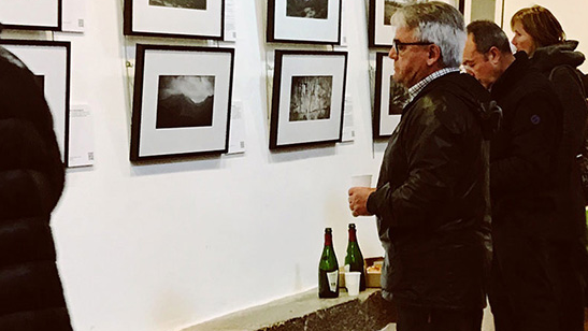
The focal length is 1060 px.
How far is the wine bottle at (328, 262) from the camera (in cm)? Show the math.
Edge pixels: (329, 227), (328, 298)
Actual size: about 33.6 cm
Size in pixels = sqrt((329 - 328)^2 + (298 - 227)^2) = 71 px
Depth = focal length * actual size / size in pixels = 1060 * 33.6 / 71 = 501.6 cm
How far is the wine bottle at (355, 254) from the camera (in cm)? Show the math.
Edge pixels: (351, 223), (357, 293)
Actual size: about 33.7 cm
Size in pixels = sqrt((357 - 351)^2 + (293 - 223)^2) = 70 px
Depth = focal length * actual size / size in pixels = 1060 * 33.7 / 70 = 510.3 cm
